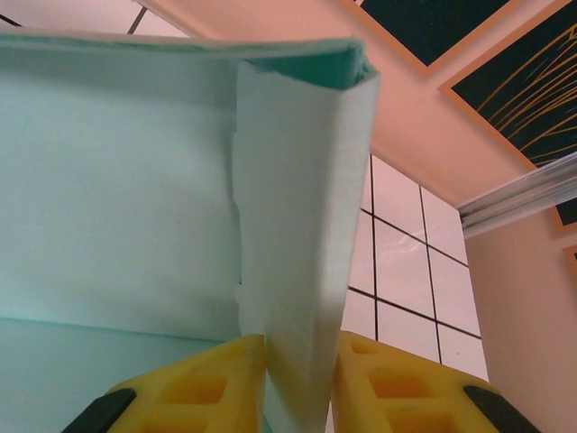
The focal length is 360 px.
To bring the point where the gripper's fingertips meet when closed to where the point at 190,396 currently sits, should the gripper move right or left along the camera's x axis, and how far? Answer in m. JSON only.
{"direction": "left", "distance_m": 0.022}

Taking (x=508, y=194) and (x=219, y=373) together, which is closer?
(x=219, y=373)

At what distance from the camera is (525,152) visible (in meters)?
0.485

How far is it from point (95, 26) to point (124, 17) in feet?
0.109

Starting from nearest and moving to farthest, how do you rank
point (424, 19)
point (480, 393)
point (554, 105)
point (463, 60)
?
point (480, 393) < point (424, 19) < point (463, 60) < point (554, 105)

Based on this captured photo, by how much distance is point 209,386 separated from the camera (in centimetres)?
7.2

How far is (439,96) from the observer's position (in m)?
0.422

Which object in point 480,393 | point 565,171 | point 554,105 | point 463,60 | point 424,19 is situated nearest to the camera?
point 480,393

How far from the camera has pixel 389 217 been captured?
434 millimetres

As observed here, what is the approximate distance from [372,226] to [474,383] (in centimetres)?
35.1

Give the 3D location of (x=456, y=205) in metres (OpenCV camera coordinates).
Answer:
(0.276, -0.025, 0.581)

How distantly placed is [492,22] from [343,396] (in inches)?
16.09

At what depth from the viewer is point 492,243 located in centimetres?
55.7

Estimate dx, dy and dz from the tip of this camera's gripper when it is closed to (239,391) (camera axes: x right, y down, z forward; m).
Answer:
(-0.011, -0.004, -0.029)

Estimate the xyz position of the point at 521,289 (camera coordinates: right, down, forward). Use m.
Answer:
(0.328, 0.097, 0.495)

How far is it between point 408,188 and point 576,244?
0.755ft

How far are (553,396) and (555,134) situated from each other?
32.2 cm

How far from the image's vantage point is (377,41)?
0.374 metres

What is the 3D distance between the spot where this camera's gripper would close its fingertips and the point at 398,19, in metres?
0.368

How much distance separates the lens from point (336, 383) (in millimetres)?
78

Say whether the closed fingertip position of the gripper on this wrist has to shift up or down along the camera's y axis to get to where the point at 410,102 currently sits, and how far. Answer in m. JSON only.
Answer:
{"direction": "up", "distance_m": 0.178}

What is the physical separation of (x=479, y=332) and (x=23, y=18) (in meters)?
0.562

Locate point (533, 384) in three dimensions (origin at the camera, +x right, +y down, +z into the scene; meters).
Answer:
(0.302, 0.202, 0.434)

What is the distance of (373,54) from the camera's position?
1.268ft

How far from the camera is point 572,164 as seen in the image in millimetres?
481

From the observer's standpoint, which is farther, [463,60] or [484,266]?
[484,266]

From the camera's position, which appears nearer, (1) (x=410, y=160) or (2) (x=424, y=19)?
(2) (x=424, y=19)
